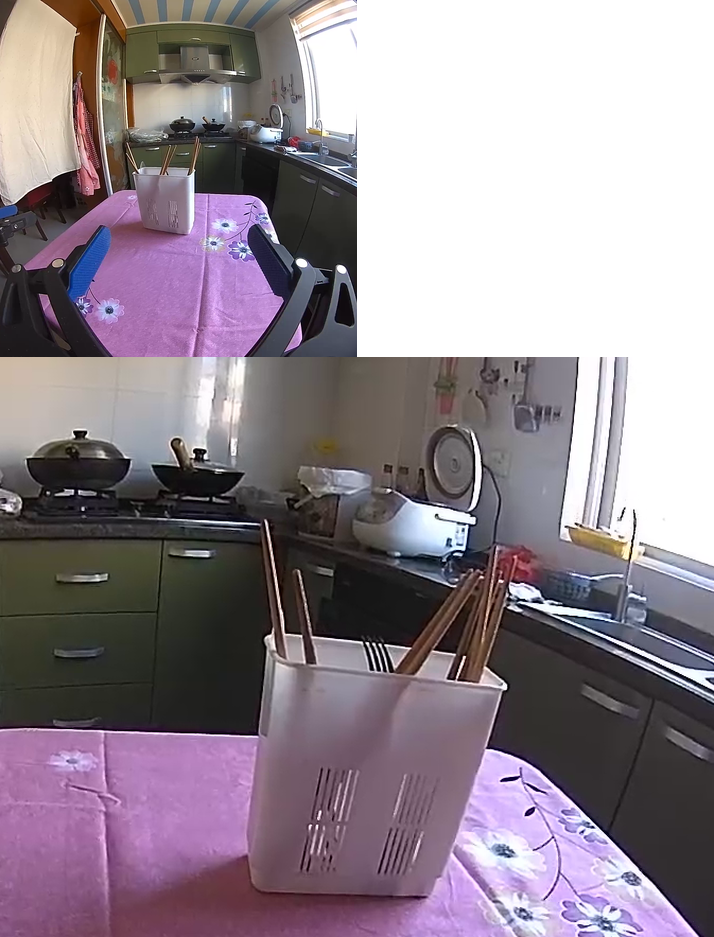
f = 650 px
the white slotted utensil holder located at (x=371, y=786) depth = 0.39 meters
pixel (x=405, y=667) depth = 0.38 meters
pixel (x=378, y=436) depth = 2.42 meters
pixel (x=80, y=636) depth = 1.75 meters
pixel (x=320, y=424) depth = 2.61 meters
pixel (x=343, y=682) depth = 0.37 meters
